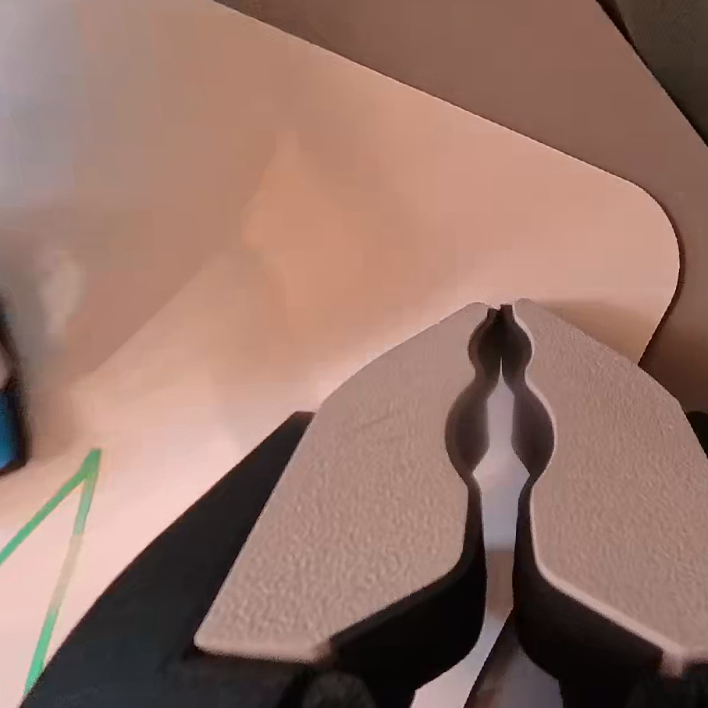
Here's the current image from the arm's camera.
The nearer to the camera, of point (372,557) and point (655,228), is point (372,557).
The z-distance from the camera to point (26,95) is 206 mm.
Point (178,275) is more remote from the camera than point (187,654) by 110 mm.
